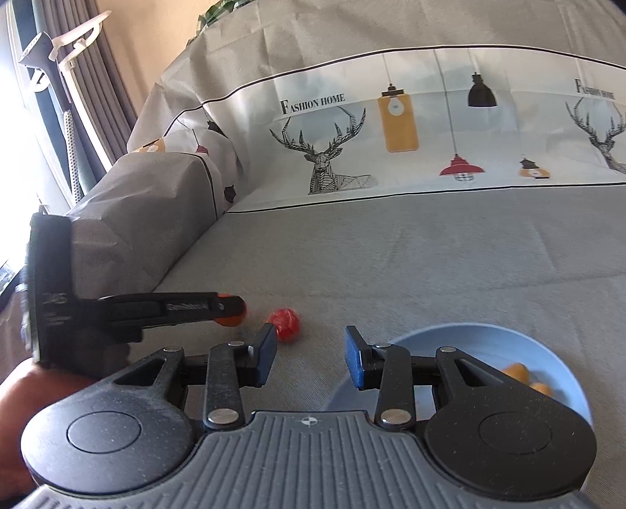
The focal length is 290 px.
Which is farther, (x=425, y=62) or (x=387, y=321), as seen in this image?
(x=425, y=62)

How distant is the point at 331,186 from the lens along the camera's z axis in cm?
50.8

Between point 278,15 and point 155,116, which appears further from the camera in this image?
point 155,116

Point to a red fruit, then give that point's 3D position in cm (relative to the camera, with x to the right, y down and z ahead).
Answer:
[286,322], at (-2.2, 5.5, 26.9)

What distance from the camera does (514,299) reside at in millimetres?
231

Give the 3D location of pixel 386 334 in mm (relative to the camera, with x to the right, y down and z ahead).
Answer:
(69, 64, 254)

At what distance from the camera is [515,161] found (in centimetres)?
40.2

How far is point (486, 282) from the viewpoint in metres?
0.26

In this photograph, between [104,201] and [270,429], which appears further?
[104,201]

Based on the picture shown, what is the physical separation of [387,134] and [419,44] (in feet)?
0.63

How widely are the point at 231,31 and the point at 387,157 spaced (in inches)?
17.08

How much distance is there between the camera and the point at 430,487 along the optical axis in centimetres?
3.4

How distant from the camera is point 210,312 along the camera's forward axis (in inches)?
8.85

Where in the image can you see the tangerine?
(230,319)

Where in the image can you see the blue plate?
(462, 336)

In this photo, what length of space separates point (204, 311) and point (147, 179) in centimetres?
30.2

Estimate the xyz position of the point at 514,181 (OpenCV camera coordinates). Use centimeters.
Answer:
(32.5, -13.1, 37.0)

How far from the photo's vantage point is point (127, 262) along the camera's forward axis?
325 millimetres

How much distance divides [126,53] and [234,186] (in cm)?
71.9

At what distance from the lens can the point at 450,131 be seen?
444mm
